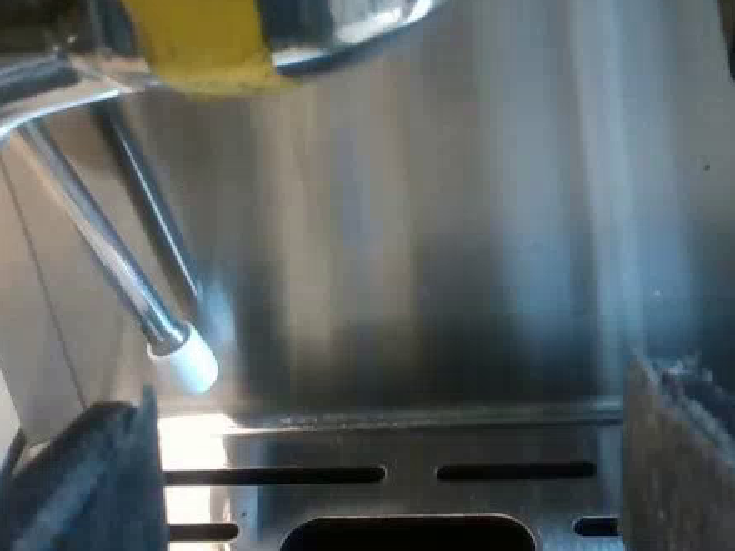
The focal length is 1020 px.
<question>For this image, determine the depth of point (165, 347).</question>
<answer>235 mm.</answer>
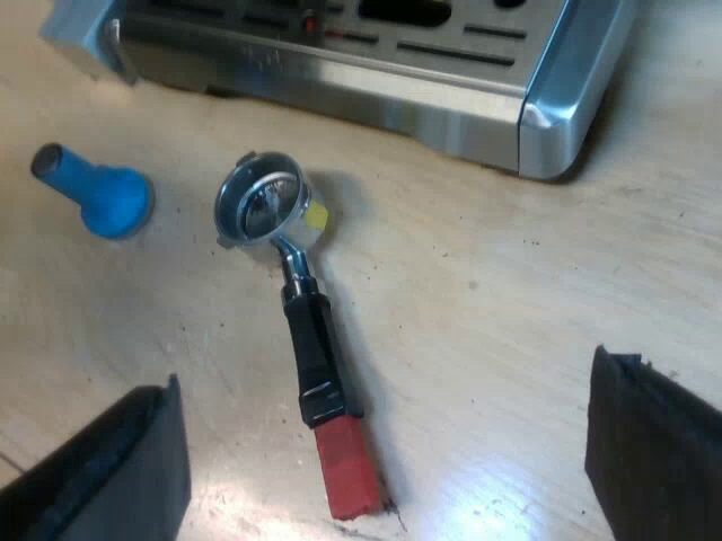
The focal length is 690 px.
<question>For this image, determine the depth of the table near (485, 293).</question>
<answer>366 mm.</answer>
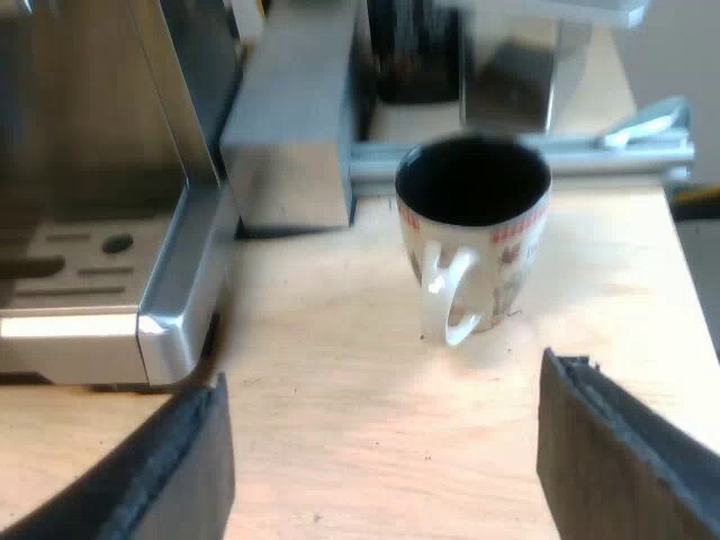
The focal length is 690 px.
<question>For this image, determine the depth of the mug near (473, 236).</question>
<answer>338 mm.</answer>
